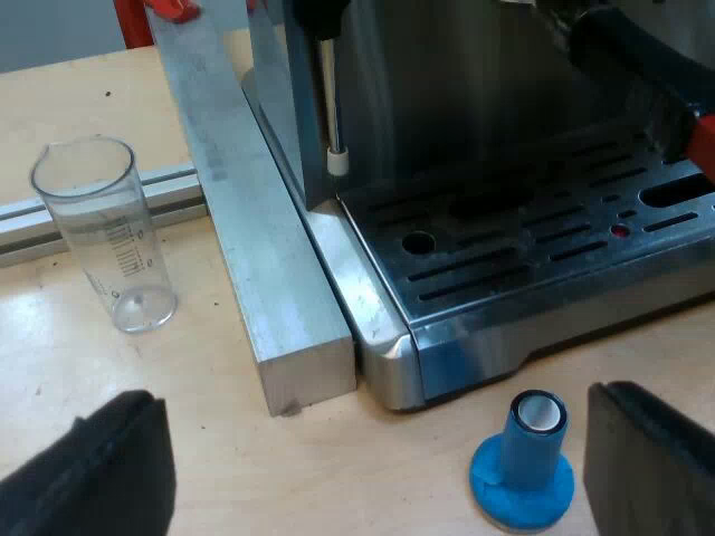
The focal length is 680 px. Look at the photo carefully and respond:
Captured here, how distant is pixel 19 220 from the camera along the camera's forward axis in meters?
0.461

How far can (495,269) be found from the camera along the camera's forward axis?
1.226 ft

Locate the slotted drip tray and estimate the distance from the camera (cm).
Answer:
[536, 239], 38.9 cm

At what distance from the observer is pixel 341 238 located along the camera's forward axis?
0.399m

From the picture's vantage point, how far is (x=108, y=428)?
99 millimetres

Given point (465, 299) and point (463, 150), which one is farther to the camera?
point (463, 150)

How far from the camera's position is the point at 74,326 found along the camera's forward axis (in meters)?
0.430

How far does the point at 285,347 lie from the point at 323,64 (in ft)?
0.485

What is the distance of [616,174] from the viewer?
0.426 meters

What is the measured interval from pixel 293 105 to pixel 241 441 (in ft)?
0.618

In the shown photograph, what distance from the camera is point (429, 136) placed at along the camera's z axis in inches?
16.22

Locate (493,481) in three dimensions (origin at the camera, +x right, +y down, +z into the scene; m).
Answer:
(0.062, 0.097, 0.333)

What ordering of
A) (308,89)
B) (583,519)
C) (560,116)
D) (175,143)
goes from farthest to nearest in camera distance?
1. (175,143)
2. (560,116)
3. (308,89)
4. (583,519)

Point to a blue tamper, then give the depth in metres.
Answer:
(524, 458), 0.304 metres

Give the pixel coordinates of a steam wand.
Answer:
(332, 101)

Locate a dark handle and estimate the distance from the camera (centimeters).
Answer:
(637, 61), 24.5 centimeters

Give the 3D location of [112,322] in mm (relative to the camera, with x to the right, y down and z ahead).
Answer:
(-161, 24, 432)

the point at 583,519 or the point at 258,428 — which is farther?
the point at 258,428

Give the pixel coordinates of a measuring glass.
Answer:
[106, 235]

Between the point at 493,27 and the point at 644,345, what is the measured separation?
20.4 cm

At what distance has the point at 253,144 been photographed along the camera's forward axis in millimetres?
472

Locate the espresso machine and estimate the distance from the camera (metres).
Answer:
(447,91), 0.393 metres

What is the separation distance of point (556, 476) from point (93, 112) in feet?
1.617
